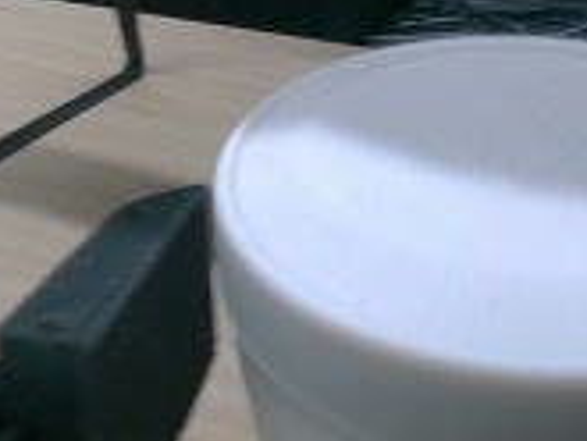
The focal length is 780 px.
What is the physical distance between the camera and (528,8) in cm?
217.7

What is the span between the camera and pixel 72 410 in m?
0.070

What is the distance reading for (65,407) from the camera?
7.0 centimetres

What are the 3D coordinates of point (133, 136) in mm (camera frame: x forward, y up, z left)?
(353, 37, 69)

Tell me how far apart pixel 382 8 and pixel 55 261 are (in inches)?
73.53

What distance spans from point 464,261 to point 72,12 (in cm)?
46.9

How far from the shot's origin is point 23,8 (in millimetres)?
508

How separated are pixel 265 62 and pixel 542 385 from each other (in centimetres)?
37.0

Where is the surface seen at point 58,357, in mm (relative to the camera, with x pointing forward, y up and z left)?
(69, -11, 19)

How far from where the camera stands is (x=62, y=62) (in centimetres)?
42.9

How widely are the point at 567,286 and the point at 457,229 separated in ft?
0.039

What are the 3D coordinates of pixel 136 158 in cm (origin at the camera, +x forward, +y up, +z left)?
(33.6, 2.7, 6.4)

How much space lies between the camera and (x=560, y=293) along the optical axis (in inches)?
2.54

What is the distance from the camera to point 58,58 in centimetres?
43.2

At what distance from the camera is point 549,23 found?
6.866ft

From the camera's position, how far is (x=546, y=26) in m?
2.083
